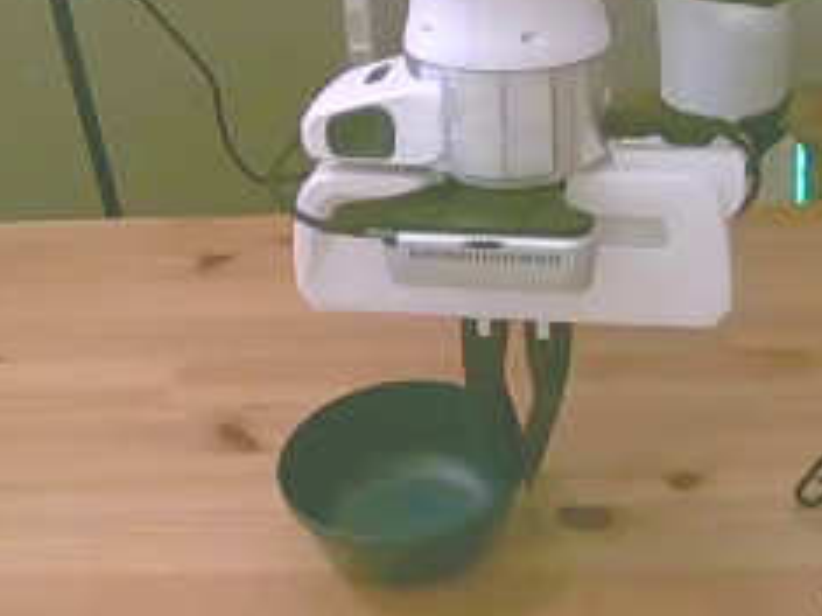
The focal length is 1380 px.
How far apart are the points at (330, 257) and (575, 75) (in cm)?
14.5
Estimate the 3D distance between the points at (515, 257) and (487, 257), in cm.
1.3
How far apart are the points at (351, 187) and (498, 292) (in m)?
0.080
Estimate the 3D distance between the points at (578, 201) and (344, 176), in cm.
10.1
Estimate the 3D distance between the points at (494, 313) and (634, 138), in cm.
10.2
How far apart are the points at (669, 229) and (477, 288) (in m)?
0.091
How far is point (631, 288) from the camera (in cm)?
60.7
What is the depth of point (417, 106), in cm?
56.3
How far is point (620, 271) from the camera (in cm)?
60.4
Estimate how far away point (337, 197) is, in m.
0.607
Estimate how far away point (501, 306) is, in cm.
62.1
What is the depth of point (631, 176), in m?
0.584
